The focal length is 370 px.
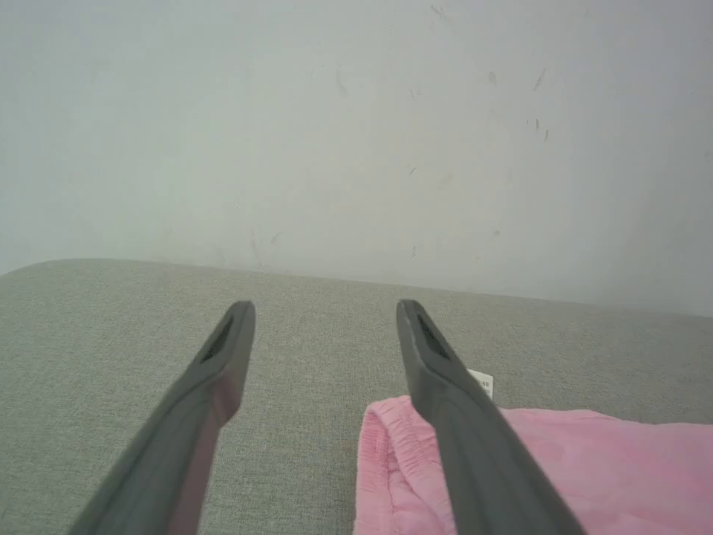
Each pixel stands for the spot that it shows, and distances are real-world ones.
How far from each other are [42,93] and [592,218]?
0.85 m

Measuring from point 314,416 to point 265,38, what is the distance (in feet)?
1.51

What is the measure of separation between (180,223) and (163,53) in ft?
0.81

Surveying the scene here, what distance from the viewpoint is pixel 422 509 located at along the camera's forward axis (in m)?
0.18

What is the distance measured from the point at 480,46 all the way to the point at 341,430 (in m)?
0.49

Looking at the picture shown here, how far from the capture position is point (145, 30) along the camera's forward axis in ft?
1.49

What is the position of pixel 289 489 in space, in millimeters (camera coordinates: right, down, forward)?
(-38, 126, 209)

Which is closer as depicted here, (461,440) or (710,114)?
(461,440)

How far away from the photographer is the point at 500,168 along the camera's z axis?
1.799ft

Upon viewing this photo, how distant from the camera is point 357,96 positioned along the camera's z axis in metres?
0.50

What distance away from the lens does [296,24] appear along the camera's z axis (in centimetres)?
45.5

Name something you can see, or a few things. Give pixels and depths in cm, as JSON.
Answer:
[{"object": "waistband", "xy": [385, 461], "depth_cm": 20.9}]

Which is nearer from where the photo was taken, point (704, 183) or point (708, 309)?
point (704, 183)

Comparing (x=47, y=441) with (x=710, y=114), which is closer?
(x=47, y=441)

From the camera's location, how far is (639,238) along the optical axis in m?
0.61

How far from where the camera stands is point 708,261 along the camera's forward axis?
2.068 feet

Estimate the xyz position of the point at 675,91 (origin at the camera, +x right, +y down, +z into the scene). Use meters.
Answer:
(0.442, -0.244, 0.499)

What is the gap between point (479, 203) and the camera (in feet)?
1.89
